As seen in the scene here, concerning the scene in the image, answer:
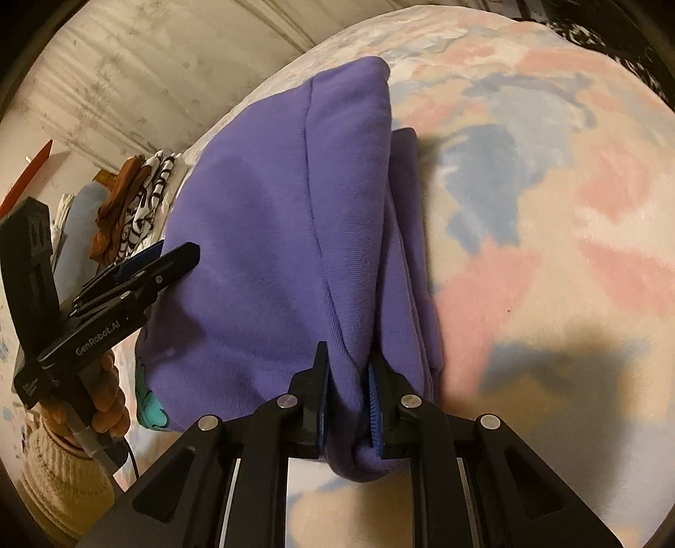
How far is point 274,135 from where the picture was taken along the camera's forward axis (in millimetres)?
157

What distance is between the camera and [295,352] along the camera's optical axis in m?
0.121

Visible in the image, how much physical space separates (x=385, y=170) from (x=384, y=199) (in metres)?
0.016

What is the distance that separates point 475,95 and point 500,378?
0.235 meters

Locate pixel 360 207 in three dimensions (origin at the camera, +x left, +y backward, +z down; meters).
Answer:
(-0.007, -0.114, -0.037)

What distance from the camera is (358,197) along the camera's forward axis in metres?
0.115

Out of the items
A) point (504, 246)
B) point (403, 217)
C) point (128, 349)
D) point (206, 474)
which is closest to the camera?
point (206, 474)

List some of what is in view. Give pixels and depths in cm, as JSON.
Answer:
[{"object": "sweatshirt", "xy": [278, 236], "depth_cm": 13.5}]

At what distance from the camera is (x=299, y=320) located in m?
0.122

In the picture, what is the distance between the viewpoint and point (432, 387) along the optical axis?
0.361ft

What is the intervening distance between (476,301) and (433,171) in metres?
0.098

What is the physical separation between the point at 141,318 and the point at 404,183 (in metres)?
0.189

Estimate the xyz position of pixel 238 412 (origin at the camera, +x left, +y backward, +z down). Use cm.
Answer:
(5.5, -11.7, 6.4)

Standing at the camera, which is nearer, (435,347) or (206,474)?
(206,474)

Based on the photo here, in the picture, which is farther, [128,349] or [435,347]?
[128,349]

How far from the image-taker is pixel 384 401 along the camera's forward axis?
77 mm

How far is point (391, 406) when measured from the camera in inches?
2.97

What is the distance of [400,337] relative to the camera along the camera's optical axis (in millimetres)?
104
